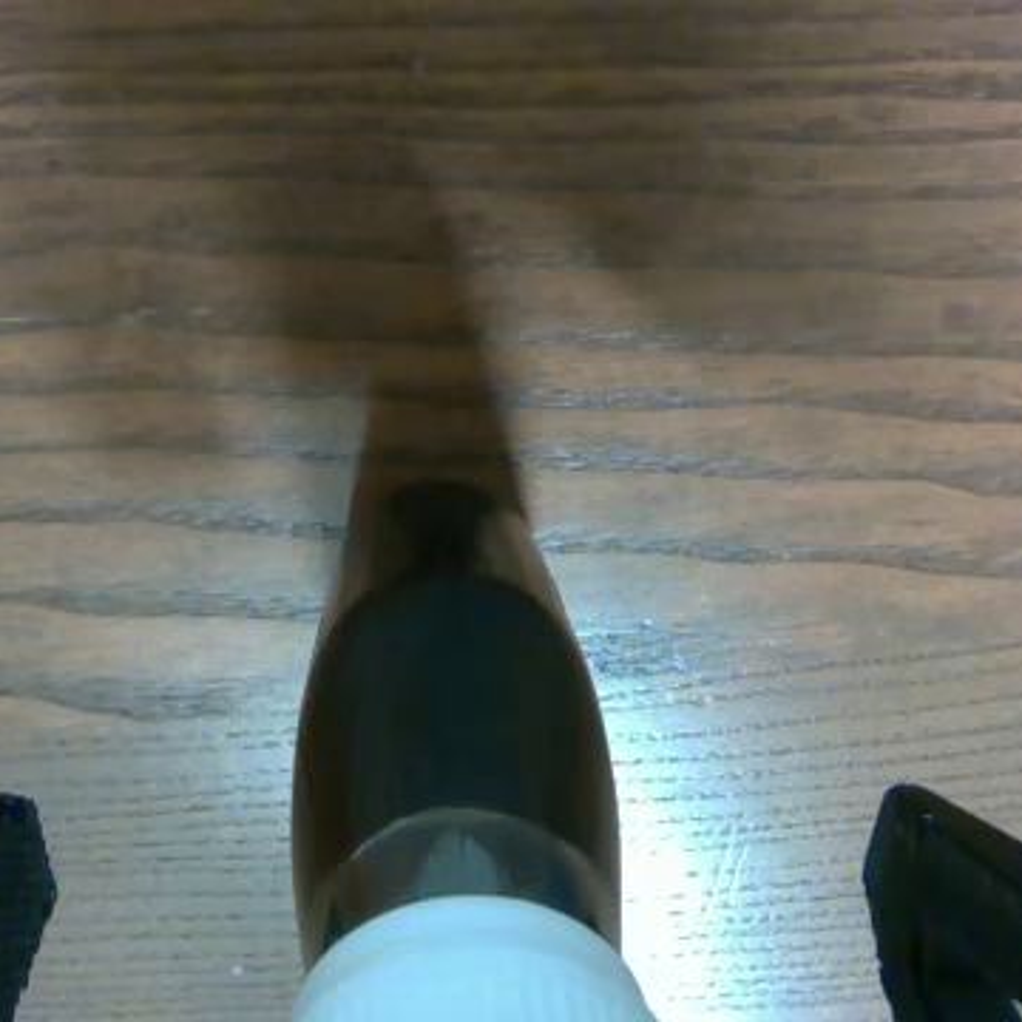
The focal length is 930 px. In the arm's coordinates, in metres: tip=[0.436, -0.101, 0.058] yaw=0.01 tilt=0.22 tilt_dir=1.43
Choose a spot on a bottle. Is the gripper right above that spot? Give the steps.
Bottle: at (458, 799)
Spot straight below the gripper: (415, 615)
Error right in the picture ~ 0.003 m
Error up in the picture ~ 0.014 m, ignoring height (the point only appears below the landing spot because of the viewpoint)
Picture right, in the arm's axes = (cos(yaw), sin(yaw)) = (cos(0.01), sin(0.01)) = (1.000, 0.010)
Picture up, in the arm's axes = (-sin(yaw), cos(yaw)) = (-0.010, 1.000)
Move = error right * picture right + error up * picture up = 0.003 * (1.000, 0.010) + 0.014 * (-0.010, 1.000) = (0.003, 0.014) m
New position = tip + move = (0.436, -0.101) + (0.003, 0.014) = (0.439, -0.087) m
Length of the move = sqrt(0.003**2 + 0.014**2) = 0.014 m
Lined up (within 0.02 m)? 0.014 < 0.02, so yes
